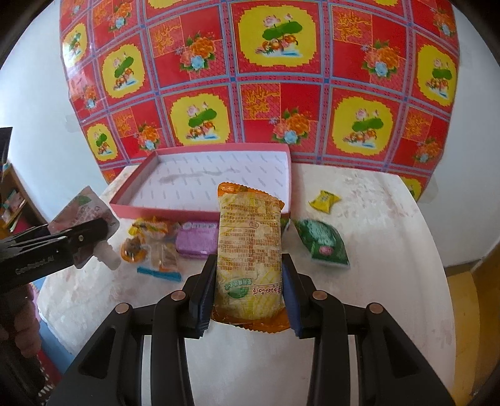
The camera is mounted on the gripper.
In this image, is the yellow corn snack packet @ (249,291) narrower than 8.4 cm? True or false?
True.
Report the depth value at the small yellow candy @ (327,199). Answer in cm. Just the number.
23.9
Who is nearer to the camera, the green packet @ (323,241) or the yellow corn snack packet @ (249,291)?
yellow corn snack packet
